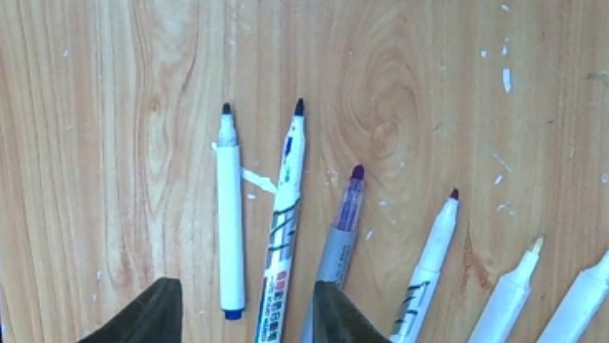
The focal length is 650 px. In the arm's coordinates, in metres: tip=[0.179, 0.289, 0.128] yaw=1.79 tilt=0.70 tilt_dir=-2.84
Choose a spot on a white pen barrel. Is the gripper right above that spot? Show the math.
White pen barrel: at (229, 158)
Spot straight below the gripper: (275, 216)
Error right in the picture ~ -0.018 m
Error up in the picture ~ 0.022 m
Picture right, in the arm's axes = (cos(yaw), sin(yaw)) = (cos(1.79), sin(1.79)) = (-0.217, 0.976)
Picture up, in the arm's axes = (-sin(yaw), cos(yaw)) = (-0.976, -0.217)
Move = error right * picture right + error up * picture up = -0.018 * (-0.217, 0.976) + 0.022 * (-0.976, -0.217) = (-0.018, -0.022) m
New position = tip + move = (0.179, 0.289) + (-0.018, -0.022) = (0.161, 0.267) m
Length of the move = sqrt((-0.018)**2 + (-0.022)**2) = 0.028 m
Lined up (within 0.02 m)? 0.028 >= 0.02, so no
